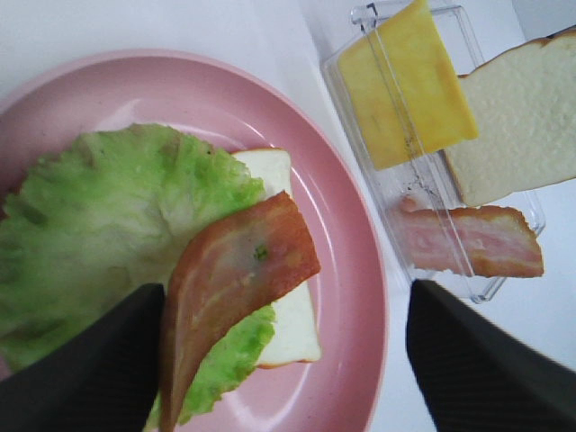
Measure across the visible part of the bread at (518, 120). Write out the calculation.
True size ≈ 10.0 cm
Edge pixels: (499, 55), (537, 186)
Apparent size = √((537 − 499)² + (186 − 55)²) = 136 px
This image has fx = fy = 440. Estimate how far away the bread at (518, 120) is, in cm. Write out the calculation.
Distance = focal length × true size ÷ apparent size = 440 × 10.0 ÷ 136 = 32.4 cm
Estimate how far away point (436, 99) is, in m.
0.25
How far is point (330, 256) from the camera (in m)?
0.25
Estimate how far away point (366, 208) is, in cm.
24.6
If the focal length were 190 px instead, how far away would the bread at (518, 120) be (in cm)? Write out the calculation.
Distance = focal length × true size ÷ apparent size = 190 × 10.0 ÷ 136 = 14.0 cm
